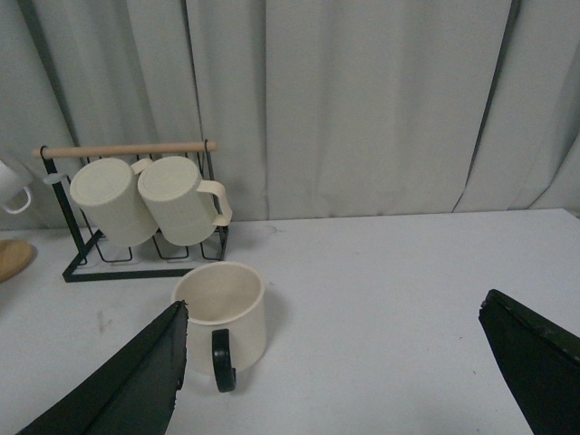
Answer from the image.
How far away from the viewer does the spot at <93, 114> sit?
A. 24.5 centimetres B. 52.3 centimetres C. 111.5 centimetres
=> B
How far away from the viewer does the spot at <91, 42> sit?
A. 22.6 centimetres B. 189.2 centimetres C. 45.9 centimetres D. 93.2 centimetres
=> C
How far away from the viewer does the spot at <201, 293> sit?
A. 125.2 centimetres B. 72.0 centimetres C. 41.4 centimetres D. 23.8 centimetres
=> C
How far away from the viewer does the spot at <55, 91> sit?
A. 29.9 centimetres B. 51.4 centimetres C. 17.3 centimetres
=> B
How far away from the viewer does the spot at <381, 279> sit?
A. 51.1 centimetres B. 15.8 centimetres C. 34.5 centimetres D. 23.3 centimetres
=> A
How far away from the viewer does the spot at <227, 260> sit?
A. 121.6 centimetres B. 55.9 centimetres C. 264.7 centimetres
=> B
